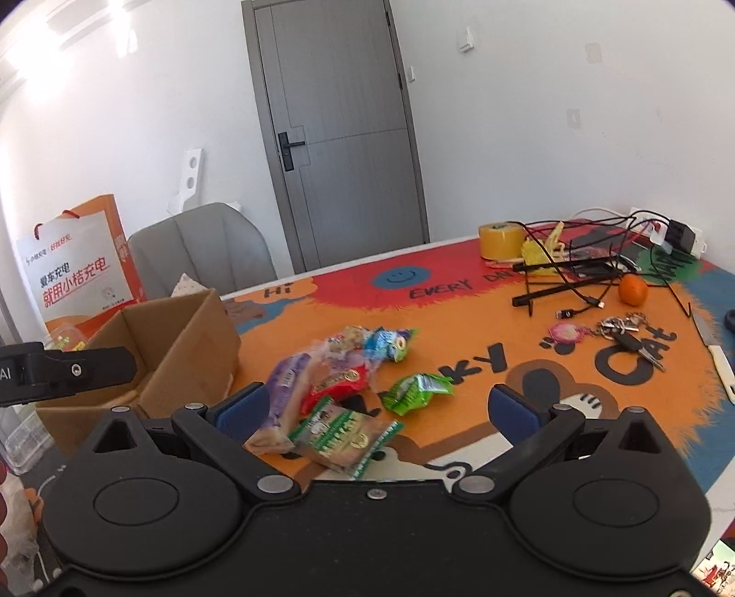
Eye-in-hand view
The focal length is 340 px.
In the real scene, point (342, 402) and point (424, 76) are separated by 1725 millimeters, point to point.
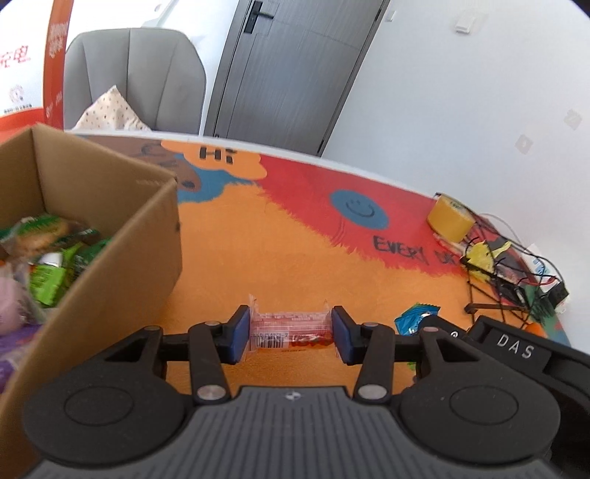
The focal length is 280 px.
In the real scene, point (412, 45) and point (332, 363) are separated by 1487 millimeters, point to point.
